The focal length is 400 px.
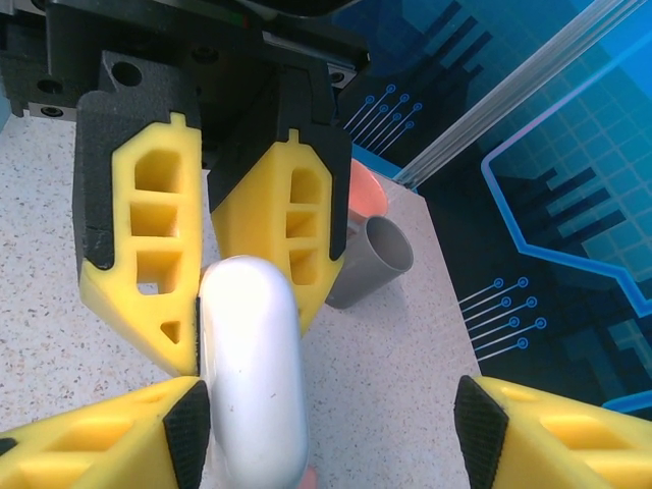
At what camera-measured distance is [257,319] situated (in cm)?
9.1

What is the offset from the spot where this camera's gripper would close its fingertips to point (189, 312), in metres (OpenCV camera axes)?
(-0.035, -0.019, 0.005)

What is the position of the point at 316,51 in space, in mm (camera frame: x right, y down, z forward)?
(-3, -61, 122)

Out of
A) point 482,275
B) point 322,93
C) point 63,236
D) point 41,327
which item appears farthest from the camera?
point 482,275

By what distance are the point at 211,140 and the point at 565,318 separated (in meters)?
0.624

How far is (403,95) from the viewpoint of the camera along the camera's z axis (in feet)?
2.493

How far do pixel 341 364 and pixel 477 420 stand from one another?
42.6cm

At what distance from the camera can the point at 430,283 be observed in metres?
0.721

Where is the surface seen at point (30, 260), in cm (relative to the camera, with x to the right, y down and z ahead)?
(-25.4, 1.0, 33.7)

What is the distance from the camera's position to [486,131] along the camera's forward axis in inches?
31.87

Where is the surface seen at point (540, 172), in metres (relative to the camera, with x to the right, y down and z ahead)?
(0.373, -0.133, 0.693)

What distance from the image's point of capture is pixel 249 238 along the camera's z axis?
4.84 inches

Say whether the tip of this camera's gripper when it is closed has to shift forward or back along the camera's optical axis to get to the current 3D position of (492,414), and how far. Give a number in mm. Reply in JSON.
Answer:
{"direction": "back", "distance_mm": 19}

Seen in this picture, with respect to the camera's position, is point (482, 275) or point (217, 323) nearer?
point (217, 323)

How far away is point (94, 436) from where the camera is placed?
70 mm

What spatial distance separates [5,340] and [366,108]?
2.193ft

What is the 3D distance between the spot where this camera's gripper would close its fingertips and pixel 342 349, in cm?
42.4

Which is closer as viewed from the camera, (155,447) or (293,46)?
(155,447)

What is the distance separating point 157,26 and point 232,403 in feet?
0.288

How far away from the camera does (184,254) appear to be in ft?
0.316

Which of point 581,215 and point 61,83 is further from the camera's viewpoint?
point 581,215

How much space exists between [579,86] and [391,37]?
335mm

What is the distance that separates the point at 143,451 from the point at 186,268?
0.044 m

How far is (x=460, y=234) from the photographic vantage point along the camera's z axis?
0.789 m

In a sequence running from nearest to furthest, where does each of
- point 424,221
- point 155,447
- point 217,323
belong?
1. point 155,447
2. point 217,323
3. point 424,221

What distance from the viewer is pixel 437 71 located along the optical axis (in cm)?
72.7

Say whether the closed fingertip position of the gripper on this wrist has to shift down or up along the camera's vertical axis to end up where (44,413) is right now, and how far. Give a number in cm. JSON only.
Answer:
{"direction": "down", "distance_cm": 8.7}
